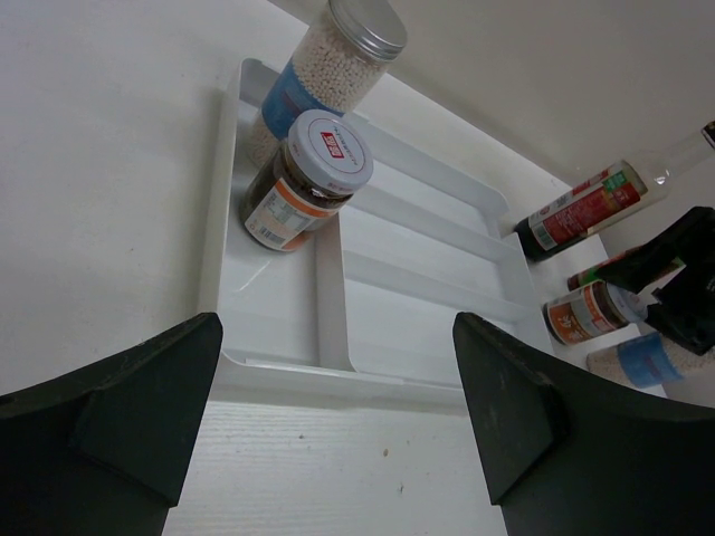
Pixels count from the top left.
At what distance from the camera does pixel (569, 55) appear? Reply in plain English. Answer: I'd say 616 mm.
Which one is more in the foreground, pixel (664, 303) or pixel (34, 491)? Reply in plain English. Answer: Pixel (34, 491) is closer to the camera.
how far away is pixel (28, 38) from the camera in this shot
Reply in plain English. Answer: 300 mm from the camera.
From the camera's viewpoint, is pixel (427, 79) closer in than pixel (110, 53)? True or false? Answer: false
